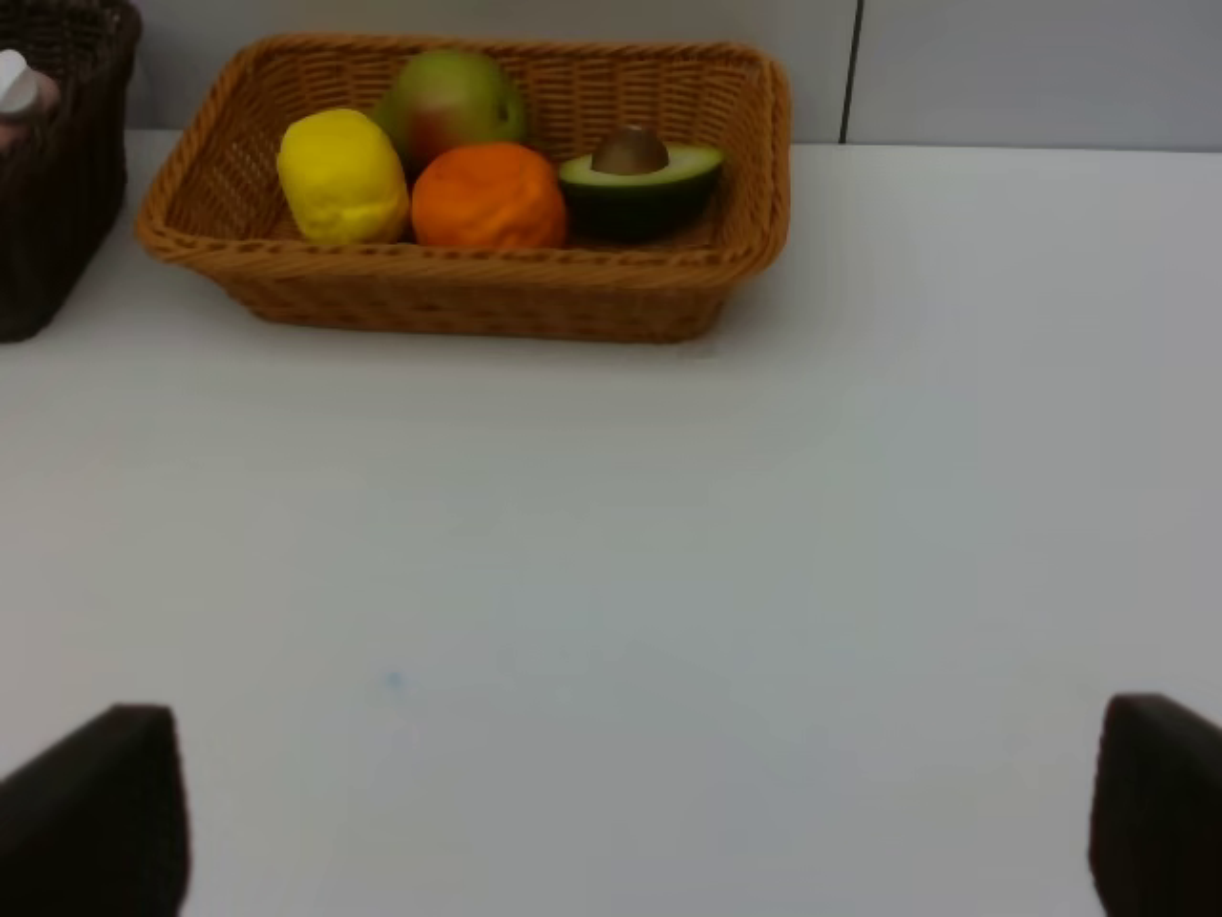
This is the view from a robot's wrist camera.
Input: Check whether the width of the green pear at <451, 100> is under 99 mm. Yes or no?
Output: yes
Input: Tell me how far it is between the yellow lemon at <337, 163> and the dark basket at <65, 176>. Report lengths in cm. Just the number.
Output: 13.1
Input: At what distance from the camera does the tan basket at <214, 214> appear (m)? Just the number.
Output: 0.570
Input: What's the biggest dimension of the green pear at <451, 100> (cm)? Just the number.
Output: 7.3
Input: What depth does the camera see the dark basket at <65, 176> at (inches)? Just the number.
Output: 21.9
